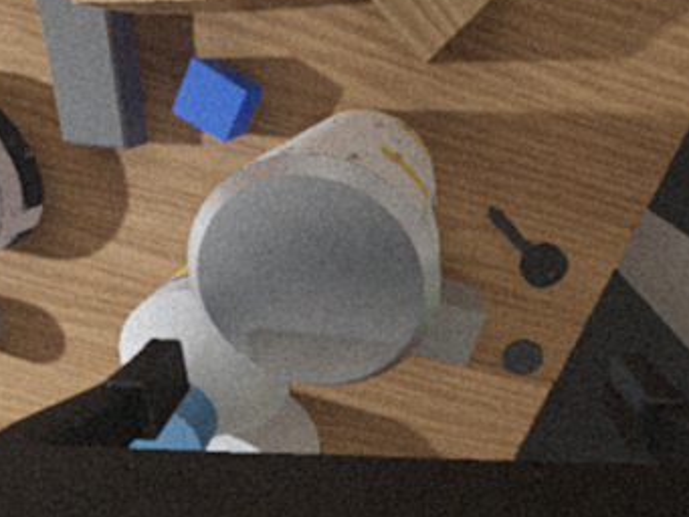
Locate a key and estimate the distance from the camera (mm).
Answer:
[532,253], 231 mm

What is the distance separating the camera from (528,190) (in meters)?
0.224

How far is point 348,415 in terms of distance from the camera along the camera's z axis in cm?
28.9

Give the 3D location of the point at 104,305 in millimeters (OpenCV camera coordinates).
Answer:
(-133, 28, 286)

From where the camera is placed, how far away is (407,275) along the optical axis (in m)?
0.118

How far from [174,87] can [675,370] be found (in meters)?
1.148

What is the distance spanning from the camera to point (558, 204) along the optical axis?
0.734 feet

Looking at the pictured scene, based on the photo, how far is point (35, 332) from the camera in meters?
0.300

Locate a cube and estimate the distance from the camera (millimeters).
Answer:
(217, 97), 209 millimeters

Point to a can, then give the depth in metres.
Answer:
(324, 253), 0.119 metres

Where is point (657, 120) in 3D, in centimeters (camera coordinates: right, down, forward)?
(13.8, -6.1, 20.3)

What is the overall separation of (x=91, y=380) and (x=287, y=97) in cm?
21.1

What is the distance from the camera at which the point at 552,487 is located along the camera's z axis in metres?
0.056

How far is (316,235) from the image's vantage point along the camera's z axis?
0.386ft

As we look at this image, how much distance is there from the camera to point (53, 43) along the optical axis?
0.710 feet

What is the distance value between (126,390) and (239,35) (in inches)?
6.65

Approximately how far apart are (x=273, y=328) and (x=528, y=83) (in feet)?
0.516

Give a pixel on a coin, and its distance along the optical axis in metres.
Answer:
(522,358), 0.254 metres

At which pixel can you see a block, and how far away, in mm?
[453, 324], 222 mm

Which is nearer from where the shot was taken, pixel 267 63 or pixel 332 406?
pixel 267 63
